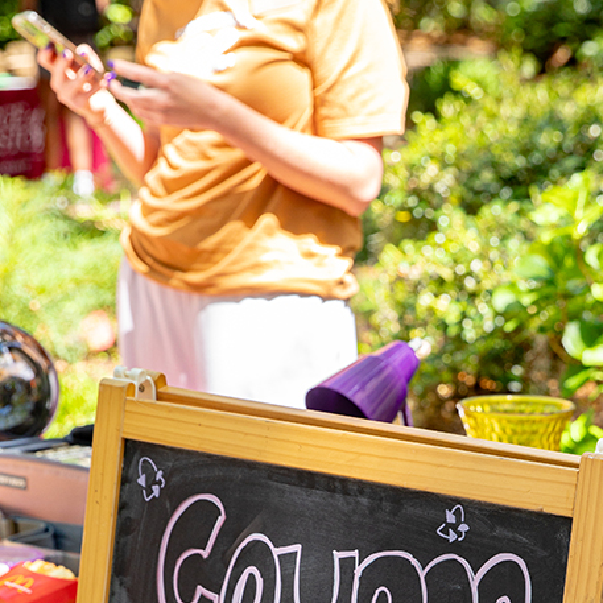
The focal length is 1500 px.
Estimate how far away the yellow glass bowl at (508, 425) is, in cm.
211.3
